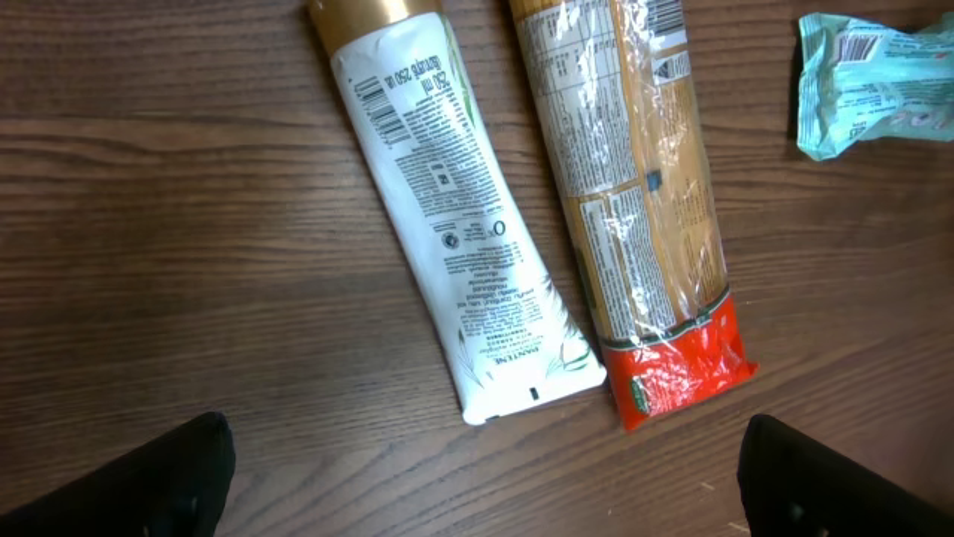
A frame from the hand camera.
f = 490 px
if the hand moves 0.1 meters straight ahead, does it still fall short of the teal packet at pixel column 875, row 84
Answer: yes
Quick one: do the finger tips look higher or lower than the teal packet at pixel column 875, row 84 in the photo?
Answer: lower
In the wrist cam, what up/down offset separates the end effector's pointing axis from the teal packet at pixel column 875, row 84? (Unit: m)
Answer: up 0.047 meters
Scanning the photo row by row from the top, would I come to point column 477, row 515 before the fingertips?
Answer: no
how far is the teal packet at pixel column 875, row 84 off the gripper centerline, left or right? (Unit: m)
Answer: right 0.231 meters
